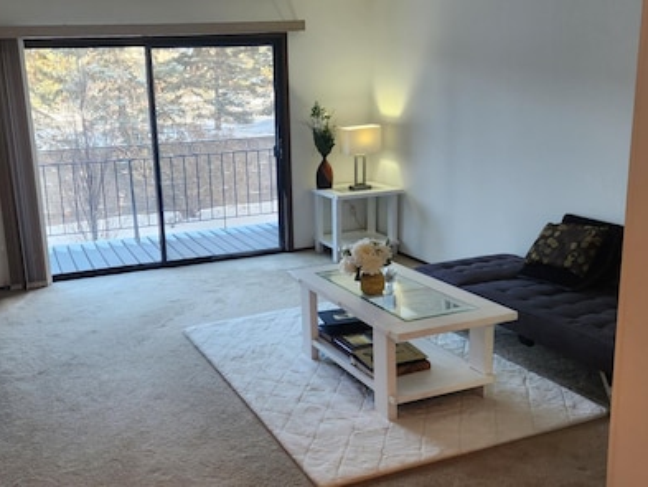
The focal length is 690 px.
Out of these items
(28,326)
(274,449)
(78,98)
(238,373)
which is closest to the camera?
(274,449)

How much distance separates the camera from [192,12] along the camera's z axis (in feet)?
17.0

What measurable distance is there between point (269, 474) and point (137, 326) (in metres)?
1.88

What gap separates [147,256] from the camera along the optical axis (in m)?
5.76

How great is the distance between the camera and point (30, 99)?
4859mm

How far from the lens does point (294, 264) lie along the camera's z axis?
5.60 meters

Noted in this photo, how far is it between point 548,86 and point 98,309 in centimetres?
314

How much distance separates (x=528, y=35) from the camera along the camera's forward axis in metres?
4.33

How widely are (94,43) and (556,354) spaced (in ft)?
12.3

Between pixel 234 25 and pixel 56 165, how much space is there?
1843mm

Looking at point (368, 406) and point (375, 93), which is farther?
point (375, 93)

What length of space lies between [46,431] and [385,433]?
1.43m

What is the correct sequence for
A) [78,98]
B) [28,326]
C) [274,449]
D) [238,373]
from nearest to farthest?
[274,449]
[238,373]
[28,326]
[78,98]

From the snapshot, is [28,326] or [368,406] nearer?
[368,406]

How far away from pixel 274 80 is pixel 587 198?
271 centimetres

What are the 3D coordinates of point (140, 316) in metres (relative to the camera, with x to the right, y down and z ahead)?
(-1.18, 0.47, 4.33)

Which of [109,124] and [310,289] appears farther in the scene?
[109,124]

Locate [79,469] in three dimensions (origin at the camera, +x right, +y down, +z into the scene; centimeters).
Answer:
(-94, 87, 256)

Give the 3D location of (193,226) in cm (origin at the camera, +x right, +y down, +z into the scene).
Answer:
(-121, -15, 631)

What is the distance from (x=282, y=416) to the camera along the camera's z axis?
2975 millimetres

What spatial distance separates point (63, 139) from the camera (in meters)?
5.28

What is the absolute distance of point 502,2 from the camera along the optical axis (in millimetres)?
4513

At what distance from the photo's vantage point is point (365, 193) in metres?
5.58
